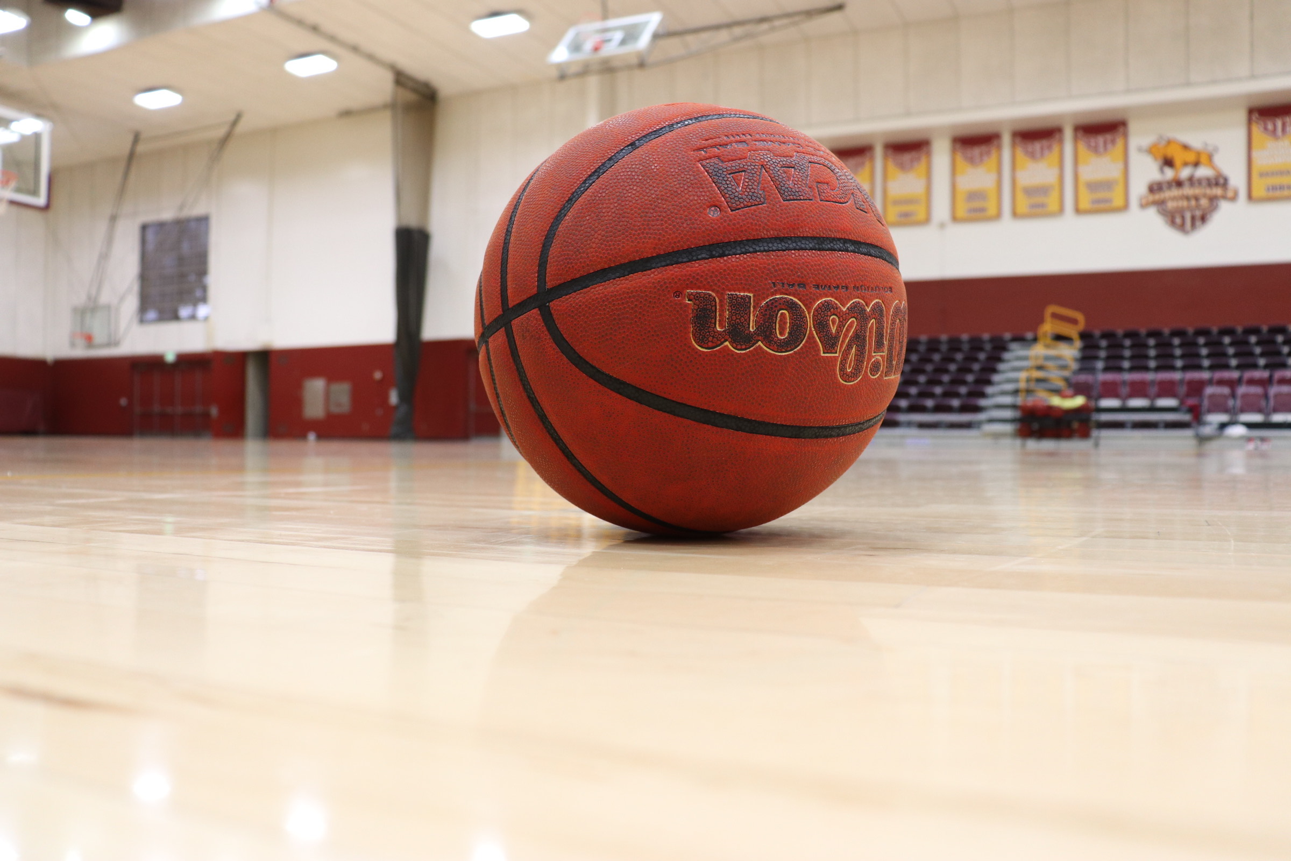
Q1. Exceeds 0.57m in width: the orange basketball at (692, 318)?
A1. No.

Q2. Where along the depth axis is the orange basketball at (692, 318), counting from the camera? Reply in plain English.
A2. The range from the camera to the orange basketball at (692, 318) is 0.797m.

